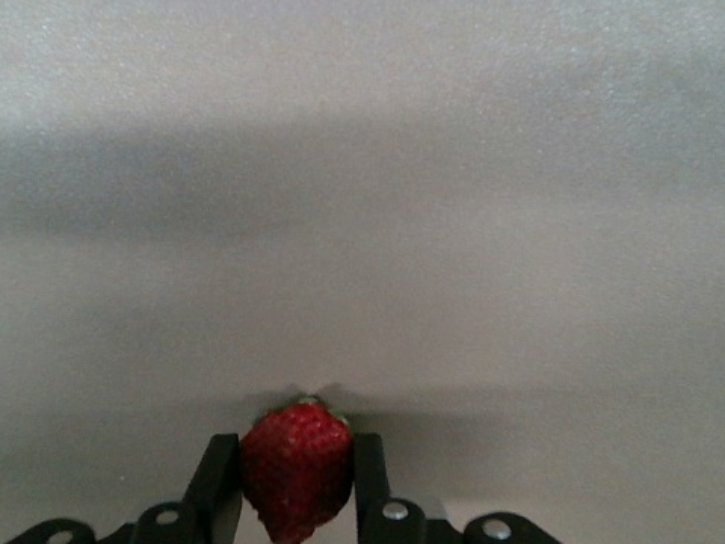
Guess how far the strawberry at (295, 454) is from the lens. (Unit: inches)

The z-distance from the camera to the strawberry at (295, 454) is 5.5in.

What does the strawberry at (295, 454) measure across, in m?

From the image, the width of the strawberry at (295, 454) is estimated at 0.030m.

